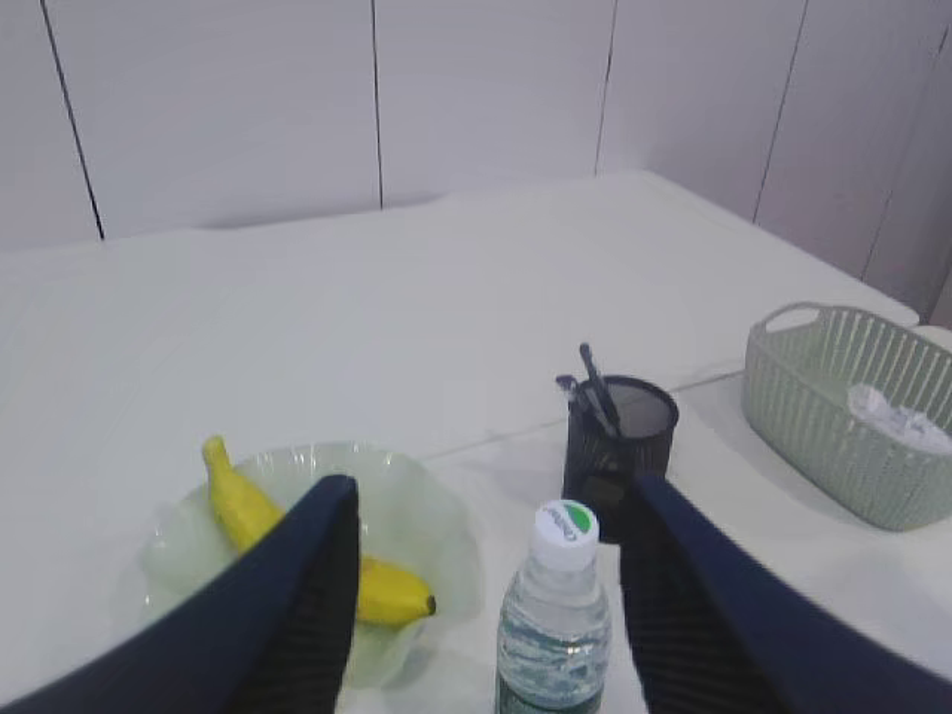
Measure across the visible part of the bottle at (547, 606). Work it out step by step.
Actual span ~ 5.3 cm
Opposite edges: (501, 605), (608, 609)
Span in the image = sqrt((608 - 501)**2 + (609 - 605)**2) = 107 px
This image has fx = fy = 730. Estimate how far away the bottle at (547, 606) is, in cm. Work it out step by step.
Distance from the camera = focal length * actual span / span in the image = 730 * 5.3 / 107 = 36.2 cm
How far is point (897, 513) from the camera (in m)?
0.576
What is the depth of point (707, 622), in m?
0.080
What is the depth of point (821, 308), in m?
0.725
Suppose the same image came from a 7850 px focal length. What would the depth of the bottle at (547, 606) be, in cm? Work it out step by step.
Distance from the camera = focal length * actual span / span in the image = 7850 * 5.3 / 107 = 388.8 cm
